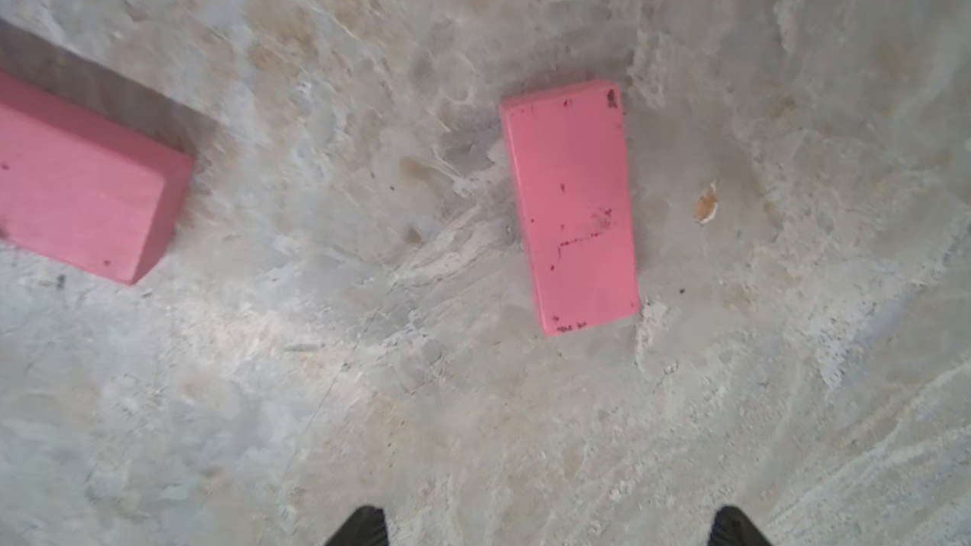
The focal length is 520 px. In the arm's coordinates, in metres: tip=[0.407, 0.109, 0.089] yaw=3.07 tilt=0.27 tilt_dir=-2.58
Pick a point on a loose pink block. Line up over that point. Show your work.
Loose pink block: pixel (571, 208)
Where the gripper would land: (497, 338)
Offset right in the picture ≈ 0.018 m
Offset up in the picture ≈ 0.042 m
Picture right, in the arm's axes = (cos(yaw), sin(yaw)) = (cos(3.07), sin(3.07)) = (-0.997, 0.072)
Picture up, in the arm's axes = (-sin(yaw), cos(yaw)) = (-0.072, -0.997)
Move = offset right * picture right + offset up * picture up = 0.018 * (-0.997, 0.072) + 0.042 * (-0.072, -0.997) = (-0.021, -0.041) m
Goal = tip + move = (0.407, 0.109) + (-0.021, -0.041) = (0.386, 0.068) m
Length of the move = sqrt((-0.021)^2 + (-0.041)^2) = 0.046 m
Lined up before the move (within 0.02 m)? 0.046 >= 0.02, so no
